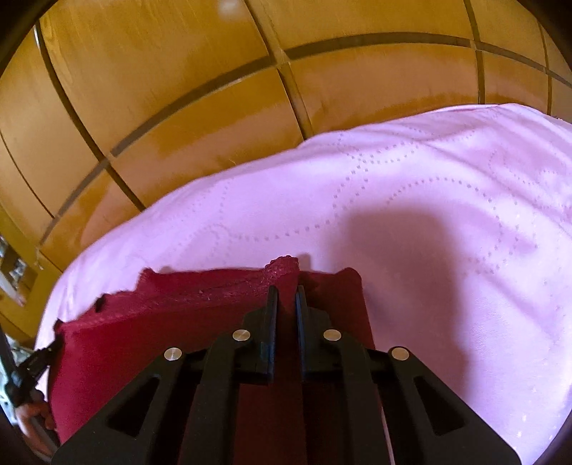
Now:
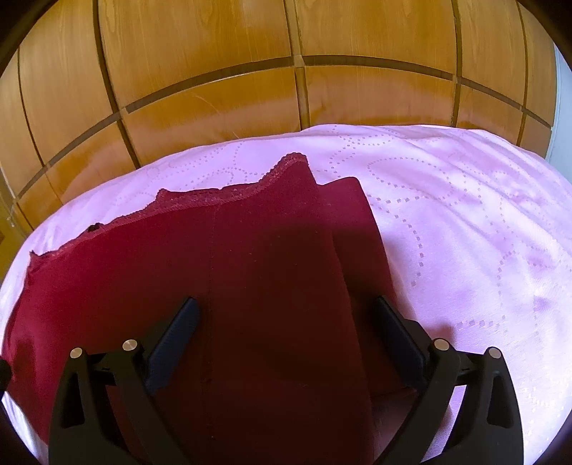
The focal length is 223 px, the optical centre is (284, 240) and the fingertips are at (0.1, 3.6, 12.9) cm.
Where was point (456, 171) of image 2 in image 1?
[504, 195]
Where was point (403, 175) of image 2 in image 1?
[435, 212]
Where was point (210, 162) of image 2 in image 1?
[197, 214]
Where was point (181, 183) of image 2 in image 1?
[171, 247]
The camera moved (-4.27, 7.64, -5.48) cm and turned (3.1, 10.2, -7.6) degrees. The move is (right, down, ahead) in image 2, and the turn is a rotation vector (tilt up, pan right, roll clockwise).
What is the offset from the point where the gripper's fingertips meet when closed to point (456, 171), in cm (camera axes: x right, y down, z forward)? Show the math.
Same point in image 1: (504, 195)
Lens distortion: too large to triangulate
Depth by eye ≈ 20.0 cm
Right of the camera ≈ 20.8 cm
Down from the camera ≈ -8.3 cm
Offset = (right, down, depth) - fingertips = (20.8, -8.3, 20.0) - (0.1, 3.6, 12.9) = (20.7, -11.9, 7.1) cm
Would closing now pinch that exact spot? no
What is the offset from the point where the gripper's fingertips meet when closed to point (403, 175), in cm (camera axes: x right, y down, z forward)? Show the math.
Same point in image 1: (435, 212)
Lens distortion: too large to triangulate
Depth by eye ≈ 20.8 cm
Right of the camera ≈ 12.7 cm
Down from the camera ≈ -7.1 cm
Offset = (right, down, depth) - fingertips = (12.7, -7.1, 20.8) - (0.1, 3.6, 12.9) = (12.6, -10.7, 7.9) cm
Would closing now pinch that exact spot? no
